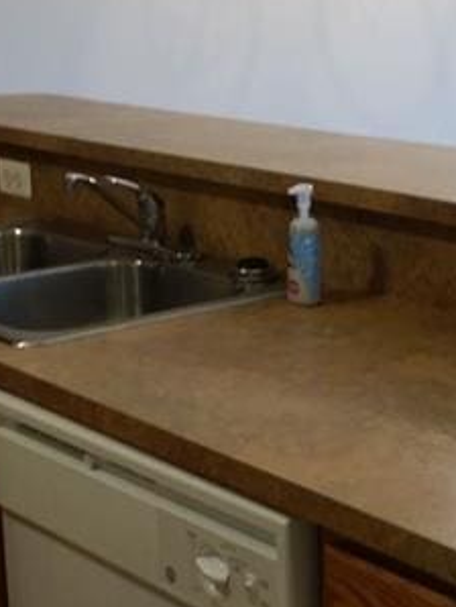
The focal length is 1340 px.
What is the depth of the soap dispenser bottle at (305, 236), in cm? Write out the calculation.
Edge pixels: (304, 182), (304, 305)
Real size: about 18.7 cm
Apparent size = 305 - 182 = 123 px
Distance from the camera = focal length * real size / apparent size = 1340 * 18.7 / 123 = 203.7 cm
